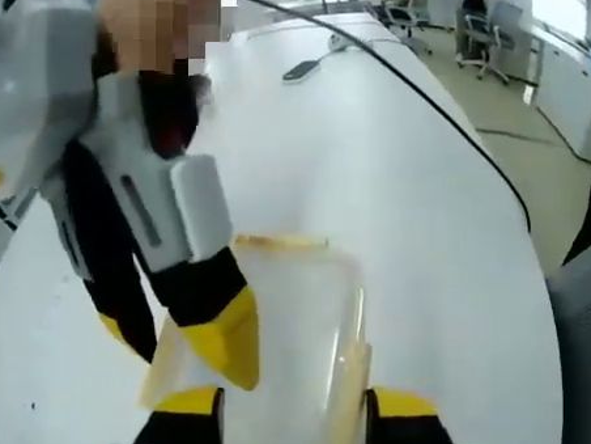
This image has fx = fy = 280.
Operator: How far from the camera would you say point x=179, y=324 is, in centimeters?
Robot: That's 9.1cm.
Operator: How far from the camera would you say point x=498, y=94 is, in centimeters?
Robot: That's 195.4cm.
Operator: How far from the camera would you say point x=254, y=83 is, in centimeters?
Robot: That's 57.6cm.
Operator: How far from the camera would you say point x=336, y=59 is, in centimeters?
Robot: That's 59.5cm.
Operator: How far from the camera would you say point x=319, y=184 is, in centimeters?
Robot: That's 30.5cm.
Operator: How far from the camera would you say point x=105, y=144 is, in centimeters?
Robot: That's 7.2cm.
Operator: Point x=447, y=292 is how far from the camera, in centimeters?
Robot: 19.5cm or so.
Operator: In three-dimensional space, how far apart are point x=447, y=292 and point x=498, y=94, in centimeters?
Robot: Estimated: 289.3cm.
